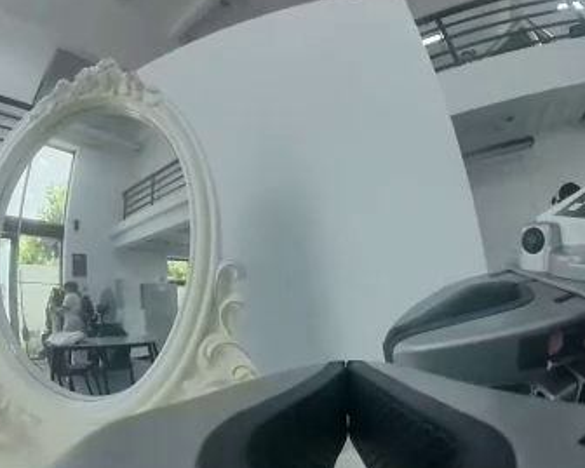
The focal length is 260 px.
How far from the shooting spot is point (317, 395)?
0.083 meters

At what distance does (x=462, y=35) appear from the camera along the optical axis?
1.902 metres

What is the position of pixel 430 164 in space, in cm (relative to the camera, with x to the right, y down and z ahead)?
(31.8, -16.6, 54.6)

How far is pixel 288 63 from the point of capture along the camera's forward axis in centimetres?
86.6

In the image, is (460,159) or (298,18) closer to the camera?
(460,159)

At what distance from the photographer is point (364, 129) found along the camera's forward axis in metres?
0.658

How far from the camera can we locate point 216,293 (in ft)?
1.437

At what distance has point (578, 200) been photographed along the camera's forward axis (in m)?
0.113

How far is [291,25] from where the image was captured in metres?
0.898

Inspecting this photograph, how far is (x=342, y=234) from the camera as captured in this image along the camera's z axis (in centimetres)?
66.0

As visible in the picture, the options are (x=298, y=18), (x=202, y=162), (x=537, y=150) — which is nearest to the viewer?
(x=202, y=162)

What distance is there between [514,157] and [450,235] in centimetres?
306.6

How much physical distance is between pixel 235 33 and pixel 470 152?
2.526 m

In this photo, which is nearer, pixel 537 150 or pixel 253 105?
pixel 253 105

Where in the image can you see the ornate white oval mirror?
(84, 251)

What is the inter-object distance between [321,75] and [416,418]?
2.975ft

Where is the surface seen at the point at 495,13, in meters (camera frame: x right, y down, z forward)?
(1.986, -2.354, 1.733)

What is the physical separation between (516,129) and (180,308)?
348.5 cm
